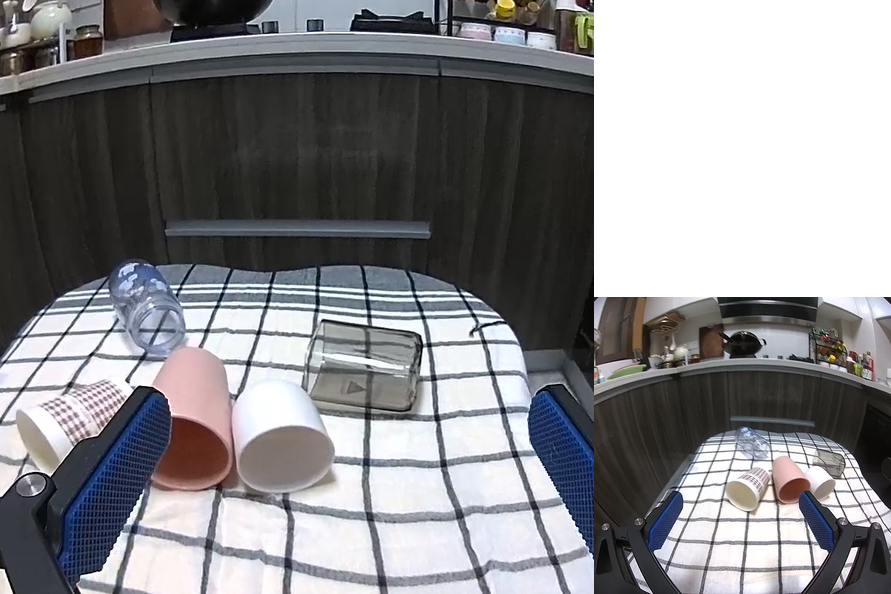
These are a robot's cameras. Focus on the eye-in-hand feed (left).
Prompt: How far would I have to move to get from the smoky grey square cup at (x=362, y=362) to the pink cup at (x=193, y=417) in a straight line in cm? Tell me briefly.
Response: roughly 14.7 centimeters

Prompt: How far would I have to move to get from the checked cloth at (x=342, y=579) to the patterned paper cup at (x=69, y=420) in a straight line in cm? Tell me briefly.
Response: roughly 21.1 centimeters

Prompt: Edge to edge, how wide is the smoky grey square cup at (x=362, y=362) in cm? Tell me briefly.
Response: Something like 7.2 centimeters.

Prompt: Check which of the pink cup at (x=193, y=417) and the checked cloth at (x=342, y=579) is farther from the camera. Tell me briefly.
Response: It would be the pink cup.

